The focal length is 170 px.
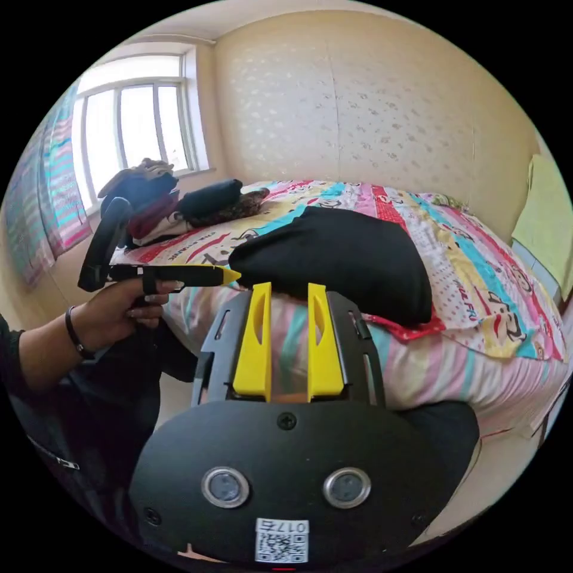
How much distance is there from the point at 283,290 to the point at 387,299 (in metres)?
0.16

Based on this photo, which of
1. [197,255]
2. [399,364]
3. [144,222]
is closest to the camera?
[399,364]

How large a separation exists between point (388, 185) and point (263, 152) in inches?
59.36

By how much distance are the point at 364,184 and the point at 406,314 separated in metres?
1.79

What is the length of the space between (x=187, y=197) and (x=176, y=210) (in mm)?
73

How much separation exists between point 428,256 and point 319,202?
24.16 inches

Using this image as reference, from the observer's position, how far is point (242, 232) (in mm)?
507

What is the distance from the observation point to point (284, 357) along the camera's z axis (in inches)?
8.92

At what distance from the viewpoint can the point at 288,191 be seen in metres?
1.10

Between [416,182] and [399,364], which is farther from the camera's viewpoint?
[416,182]

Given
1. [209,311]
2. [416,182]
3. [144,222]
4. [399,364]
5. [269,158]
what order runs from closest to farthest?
[399,364]
[209,311]
[144,222]
[416,182]
[269,158]

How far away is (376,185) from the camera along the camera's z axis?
4.606ft

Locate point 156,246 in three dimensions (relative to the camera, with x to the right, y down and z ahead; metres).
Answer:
(-0.525, -0.182, 0.539)

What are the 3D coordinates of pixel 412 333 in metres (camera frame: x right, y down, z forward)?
(0.174, 0.058, 0.188)

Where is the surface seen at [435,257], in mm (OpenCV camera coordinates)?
(427, -97, 359)

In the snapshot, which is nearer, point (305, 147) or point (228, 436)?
point (228, 436)

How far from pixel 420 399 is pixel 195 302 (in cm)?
43.0

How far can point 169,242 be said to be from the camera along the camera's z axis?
1.815 ft

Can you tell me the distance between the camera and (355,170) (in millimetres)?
1400

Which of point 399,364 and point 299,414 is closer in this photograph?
point 299,414

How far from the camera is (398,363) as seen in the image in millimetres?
183

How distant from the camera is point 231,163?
185.6 cm

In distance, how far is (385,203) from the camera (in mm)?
895
